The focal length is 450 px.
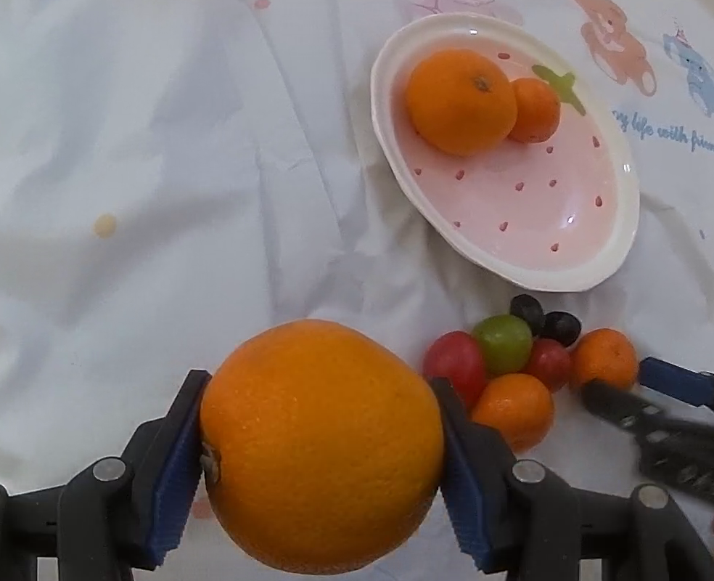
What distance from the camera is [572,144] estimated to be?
284 millimetres

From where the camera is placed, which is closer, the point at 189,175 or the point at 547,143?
the point at 189,175

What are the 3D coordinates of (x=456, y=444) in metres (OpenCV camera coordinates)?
(0.022, 0.034, 0.092)

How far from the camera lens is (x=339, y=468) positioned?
8.2cm

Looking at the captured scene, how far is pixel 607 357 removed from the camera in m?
0.221

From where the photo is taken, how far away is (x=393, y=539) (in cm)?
8.9

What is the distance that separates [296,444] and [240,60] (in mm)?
208

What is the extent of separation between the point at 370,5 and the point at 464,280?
190 mm

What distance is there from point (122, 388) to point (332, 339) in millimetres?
111

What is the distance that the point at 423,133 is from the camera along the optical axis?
23.4cm

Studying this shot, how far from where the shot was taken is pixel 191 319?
0.175 m

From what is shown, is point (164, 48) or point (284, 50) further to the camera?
point (284, 50)

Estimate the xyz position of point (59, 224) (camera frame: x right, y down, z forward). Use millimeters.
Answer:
(-126, -27, 158)

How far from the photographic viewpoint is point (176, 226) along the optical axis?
0.179 metres

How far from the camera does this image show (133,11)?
0.647 feet

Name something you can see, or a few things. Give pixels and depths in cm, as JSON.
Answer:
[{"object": "plate", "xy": [509, 198], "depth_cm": 26.1}, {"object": "white cloth", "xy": [96, 131], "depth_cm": 17.4}]

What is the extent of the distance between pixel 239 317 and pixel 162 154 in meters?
0.082

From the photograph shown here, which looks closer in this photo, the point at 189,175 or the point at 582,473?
the point at 189,175
